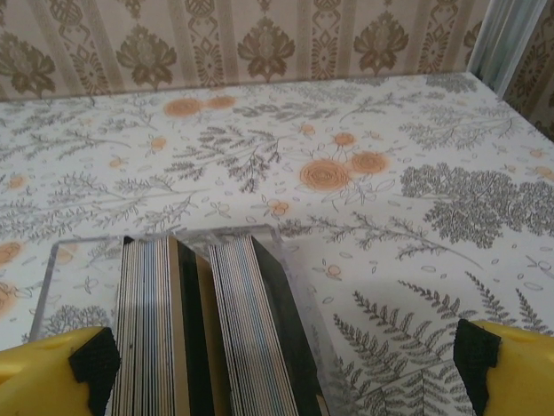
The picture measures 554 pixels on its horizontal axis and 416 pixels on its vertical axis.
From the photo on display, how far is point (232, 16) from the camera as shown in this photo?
38.8 cm

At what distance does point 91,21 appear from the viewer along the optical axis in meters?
0.38

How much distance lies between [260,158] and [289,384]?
0.21 meters

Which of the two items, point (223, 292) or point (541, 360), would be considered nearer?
point (541, 360)

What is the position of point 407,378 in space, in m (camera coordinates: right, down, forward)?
(0.064, 0.084, 0.169)

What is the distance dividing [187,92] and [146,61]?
0.07 meters

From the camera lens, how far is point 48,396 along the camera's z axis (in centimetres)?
6.8

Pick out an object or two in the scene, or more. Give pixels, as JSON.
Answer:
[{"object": "clear plastic tray", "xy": [67, 271]}]

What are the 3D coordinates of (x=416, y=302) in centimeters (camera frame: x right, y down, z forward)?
(8.1, 5.5, 19.8)

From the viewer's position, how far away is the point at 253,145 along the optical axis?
315 mm

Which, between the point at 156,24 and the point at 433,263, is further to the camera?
the point at 156,24

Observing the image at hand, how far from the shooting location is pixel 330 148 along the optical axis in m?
0.31

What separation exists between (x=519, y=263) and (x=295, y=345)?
0.17 metres

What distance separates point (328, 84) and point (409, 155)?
15.0cm

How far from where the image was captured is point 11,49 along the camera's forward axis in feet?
1.28

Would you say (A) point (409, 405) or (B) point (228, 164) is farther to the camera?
(B) point (228, 164)

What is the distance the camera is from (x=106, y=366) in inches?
3.51

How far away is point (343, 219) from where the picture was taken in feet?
0.81
